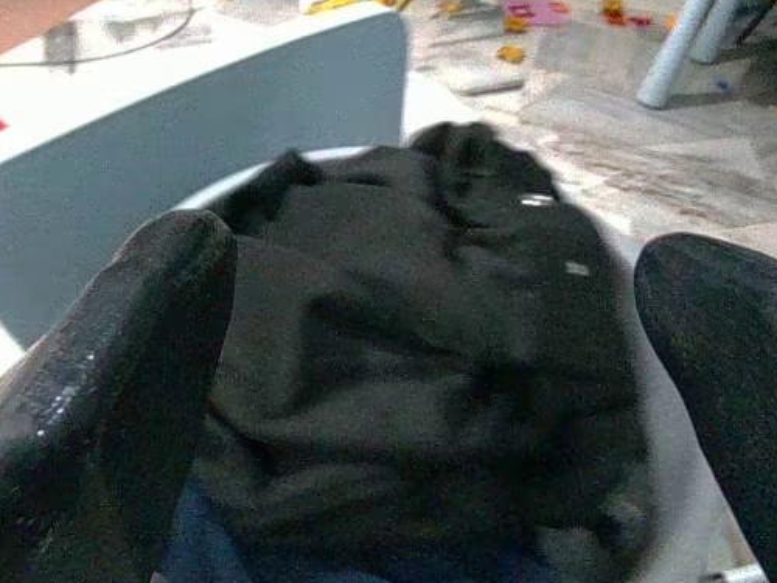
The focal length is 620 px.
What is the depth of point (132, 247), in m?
0.08
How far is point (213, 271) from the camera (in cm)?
8.8
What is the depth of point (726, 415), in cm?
7.9
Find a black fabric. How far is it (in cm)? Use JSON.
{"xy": [423, 381], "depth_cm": 24.6}
